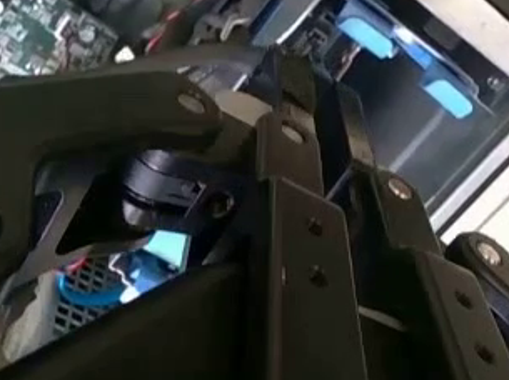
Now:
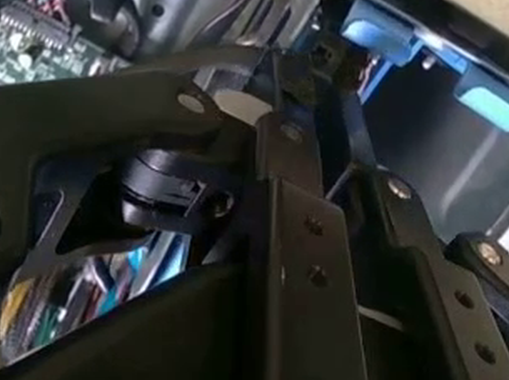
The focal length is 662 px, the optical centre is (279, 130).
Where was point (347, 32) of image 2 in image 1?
[343, 25]
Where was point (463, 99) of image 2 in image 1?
[427, 89]
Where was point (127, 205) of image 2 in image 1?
on the gripper
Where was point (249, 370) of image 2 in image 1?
on the gripper
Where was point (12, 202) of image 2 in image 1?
on the gripper
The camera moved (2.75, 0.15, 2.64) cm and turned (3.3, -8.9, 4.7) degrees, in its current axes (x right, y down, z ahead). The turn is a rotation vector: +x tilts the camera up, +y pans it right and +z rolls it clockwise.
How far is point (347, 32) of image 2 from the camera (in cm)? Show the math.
Same point in image 1: (343, 25)
Lens distortion: small
Without the rotation = (343, 25) rotated by (-3.3, 8.9, -4.7) degrees = (441, 52)
Disparity in x = 441 - 347 = 94 px
Pixels from centre = 441 - 279 = 162 px
Depth = (focal length · move right - pixels from centre · move ahead) / disparity = (662 · 2.75 - 162 · 2.64) / 94 = (1820.5 - 427.68) / 94 = 1392.82 / 94 = 14.8 cm
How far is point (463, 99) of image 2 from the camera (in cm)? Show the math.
Same point in image 1: (427, 89)
Lens distortion: small
Without the rotation = (427, 89) rotated by (-3.3, 8.9, -4.7) degrees = (537, 109)
Disparity in x = 537 - 463 = 74 px
Pixels from centre = 537 - 279 = 258 px
Depth = (focal length · move right - pixels from centre · move ahead) / disparity = (662 · 2.75 - 258 · 2.64) / 74 = (1820.5 - 681.12) / 74 = 1139.38 / 74 = 15.4 cm
